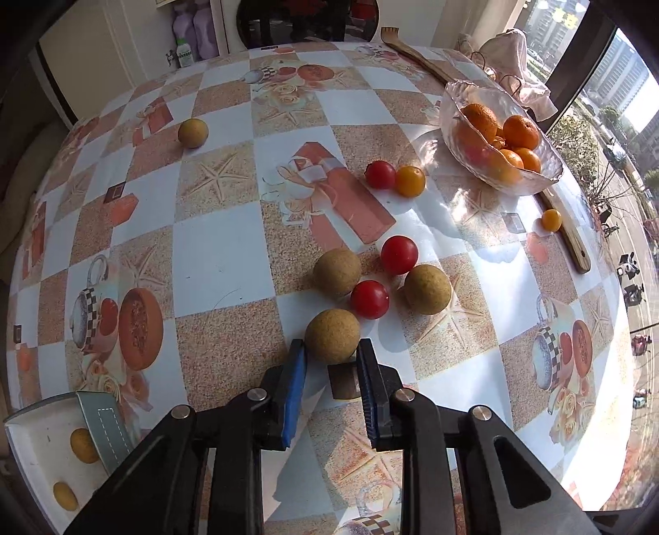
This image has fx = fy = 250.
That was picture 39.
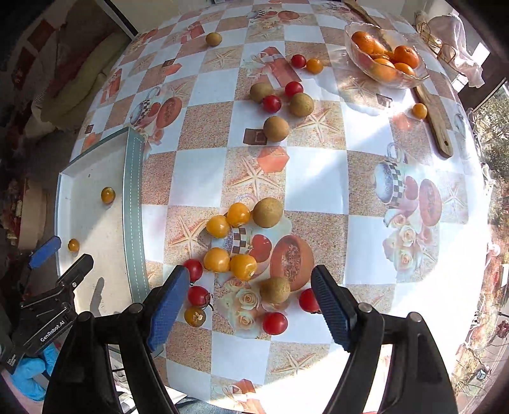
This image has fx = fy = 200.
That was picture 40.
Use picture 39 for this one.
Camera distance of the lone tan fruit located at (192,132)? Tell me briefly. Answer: Approximately 15.4 cm.
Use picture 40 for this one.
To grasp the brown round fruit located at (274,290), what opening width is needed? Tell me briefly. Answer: I'd estimate 2.6 cm.
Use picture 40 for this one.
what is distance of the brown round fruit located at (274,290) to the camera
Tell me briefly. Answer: Depth: 15.5 cm.
